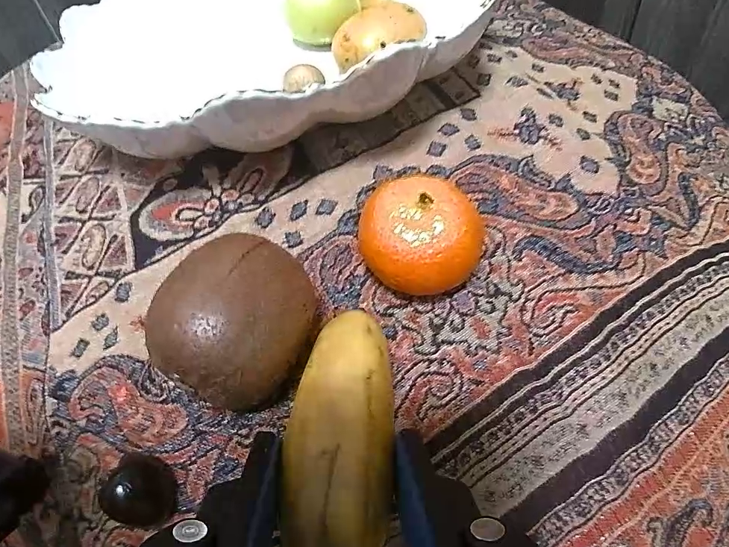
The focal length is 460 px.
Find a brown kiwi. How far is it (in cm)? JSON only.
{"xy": [233, 324], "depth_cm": 13.9}
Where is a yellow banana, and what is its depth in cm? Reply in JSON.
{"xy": [341, 451], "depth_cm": 11.1}
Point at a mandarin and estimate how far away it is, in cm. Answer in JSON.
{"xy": [421, 236], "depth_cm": 15.5}
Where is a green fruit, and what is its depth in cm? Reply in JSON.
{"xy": [322, 7], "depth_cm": 22.2}
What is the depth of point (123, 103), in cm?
23.7
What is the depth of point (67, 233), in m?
0.225
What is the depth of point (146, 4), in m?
0.268
